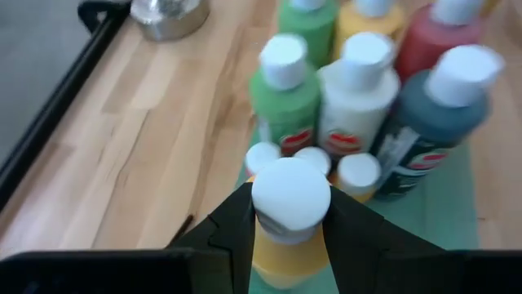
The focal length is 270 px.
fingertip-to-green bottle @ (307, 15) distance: 161 millimeters
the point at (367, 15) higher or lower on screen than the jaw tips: higher
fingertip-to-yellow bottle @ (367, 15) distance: 162 millimeters
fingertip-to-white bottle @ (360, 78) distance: 91 millimeters
